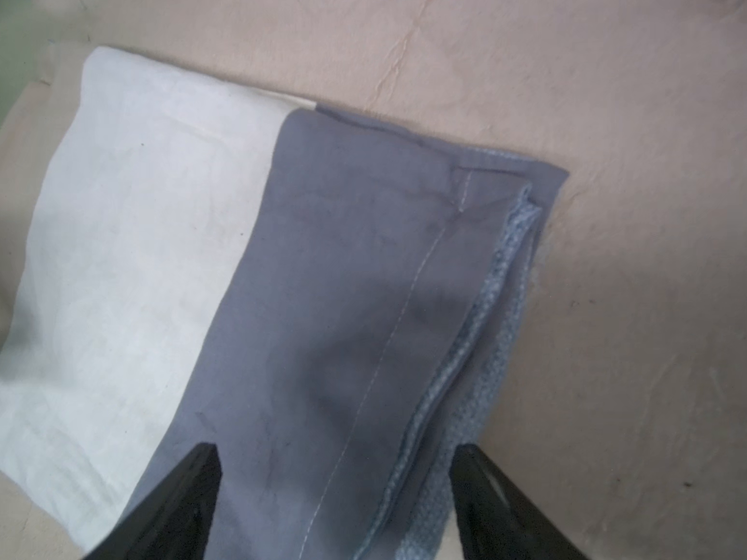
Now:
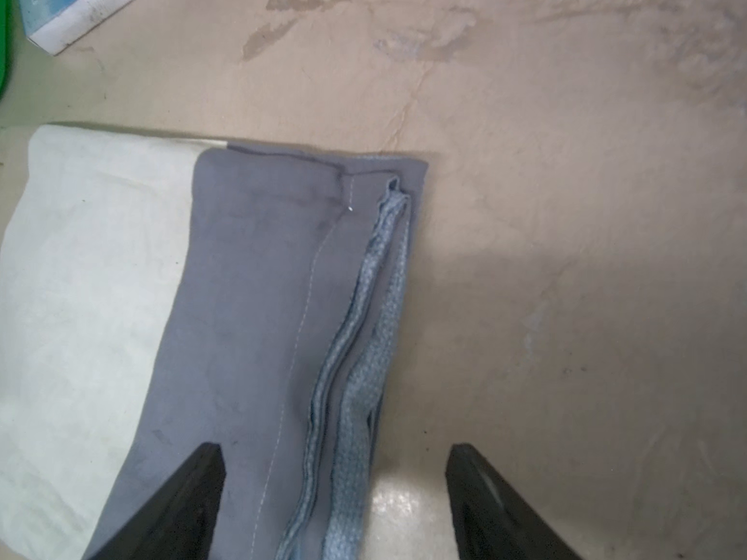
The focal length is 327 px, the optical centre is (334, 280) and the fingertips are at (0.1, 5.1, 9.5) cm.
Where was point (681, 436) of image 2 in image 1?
[692, 365]
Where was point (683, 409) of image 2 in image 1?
[696, 338]
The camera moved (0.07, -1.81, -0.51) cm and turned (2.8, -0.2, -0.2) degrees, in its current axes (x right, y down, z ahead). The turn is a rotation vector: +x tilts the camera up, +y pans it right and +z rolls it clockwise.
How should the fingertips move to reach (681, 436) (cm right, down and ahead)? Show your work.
In image 1: (692, 365)
Lens distortion: small, but non-square pixels can throw off triangulation
Depth by eye ≈ 11.4 cm
Right of the camera ≈ 12.2 cm
Down from the camera ≈ 5.1 cm
From the fingertips = (right, down, depth) - fingertips = (12.2, 5.1, 11.4) - (0.1, 5.1, 9.5) = (12.1, 0.0, 1.9) cm
Between the fingers? no
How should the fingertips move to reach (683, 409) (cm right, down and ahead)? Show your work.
In image 1: (696, 338)
Lens distortion: small, but non-square pixels can throw off triangulation
Depth by eye ≈ 11.5 cm
Right of the camera ≈ 12.4 cm
Down from the camera ≈ 4.3 cm
From the fingertips = (right, down, depth) - fingertips = (12.4, 4.3, 11.5) - (0.1, 5.1, 9.5) = (12.3, -0.8, 2.0) cm
Between the fingers? no
